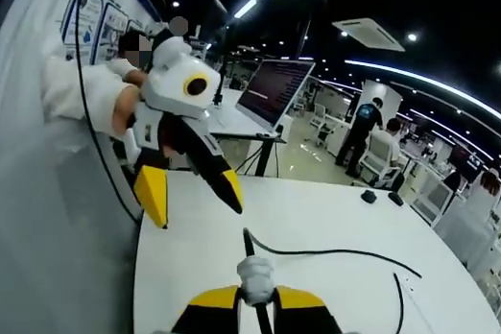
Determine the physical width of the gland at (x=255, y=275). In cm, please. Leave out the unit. 2.0
